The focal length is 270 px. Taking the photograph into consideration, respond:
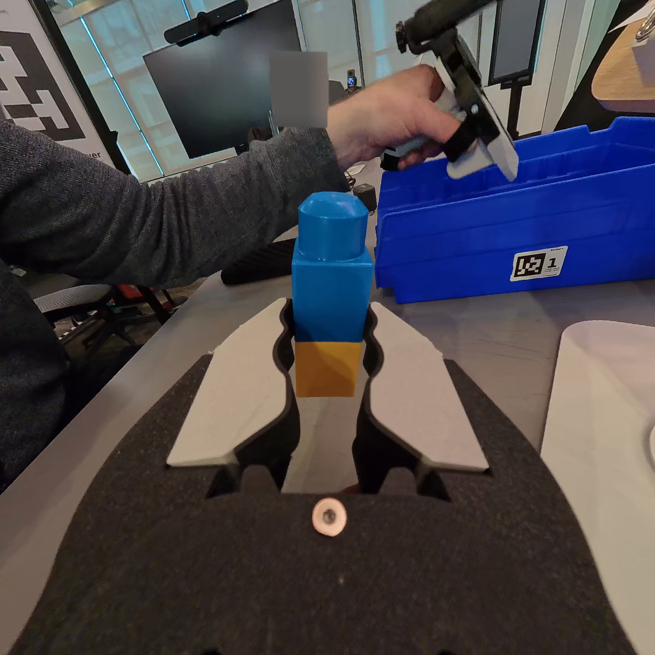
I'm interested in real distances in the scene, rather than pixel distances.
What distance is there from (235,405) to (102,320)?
2.63 m

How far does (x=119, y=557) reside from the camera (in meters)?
0.05

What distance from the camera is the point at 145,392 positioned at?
287mm

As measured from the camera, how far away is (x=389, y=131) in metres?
0.30

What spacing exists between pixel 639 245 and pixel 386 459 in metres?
0.31

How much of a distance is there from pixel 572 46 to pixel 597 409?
5.40 meters

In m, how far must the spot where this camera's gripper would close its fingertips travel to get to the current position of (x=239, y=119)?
3.99

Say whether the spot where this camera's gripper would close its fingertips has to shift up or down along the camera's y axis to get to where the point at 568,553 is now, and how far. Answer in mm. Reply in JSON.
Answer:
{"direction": "down", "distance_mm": 50}

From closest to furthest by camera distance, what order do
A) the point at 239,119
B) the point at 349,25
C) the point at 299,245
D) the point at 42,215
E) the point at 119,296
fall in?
the point at 299,245, the point at 42,215, the point at 119,296, the point at 239,119, the point at 349,25

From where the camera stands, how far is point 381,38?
12.152ft

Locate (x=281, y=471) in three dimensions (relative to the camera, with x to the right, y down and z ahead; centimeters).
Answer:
(-3.1, 9.7, 18.5)

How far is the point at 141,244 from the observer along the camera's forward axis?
1.033 feet

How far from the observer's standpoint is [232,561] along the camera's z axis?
4.4 cm

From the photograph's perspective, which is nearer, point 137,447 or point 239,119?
point 137,447

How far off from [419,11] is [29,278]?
3.525 feet

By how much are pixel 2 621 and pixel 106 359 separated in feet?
0.96

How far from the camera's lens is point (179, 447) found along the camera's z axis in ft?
0.21

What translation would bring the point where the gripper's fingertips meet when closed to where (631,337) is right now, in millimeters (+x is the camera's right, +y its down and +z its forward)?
(223, 18, 59)

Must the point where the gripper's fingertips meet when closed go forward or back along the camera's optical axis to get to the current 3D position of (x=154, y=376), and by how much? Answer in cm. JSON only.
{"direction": "forward", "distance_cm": 16.2}

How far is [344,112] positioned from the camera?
29.4 cm

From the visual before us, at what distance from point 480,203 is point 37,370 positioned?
470 mm

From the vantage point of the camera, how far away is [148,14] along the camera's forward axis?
142.46 inches

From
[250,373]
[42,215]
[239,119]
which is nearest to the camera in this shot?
[250,373]

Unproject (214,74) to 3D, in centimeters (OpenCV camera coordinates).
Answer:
(-120.9, -271.7, 294.8)

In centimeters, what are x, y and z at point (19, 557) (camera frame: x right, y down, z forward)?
(-20.2, 15.1, 18.0)

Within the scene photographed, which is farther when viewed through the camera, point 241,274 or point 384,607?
point 241,274

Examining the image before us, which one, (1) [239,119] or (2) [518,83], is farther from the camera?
(1) [239,119]
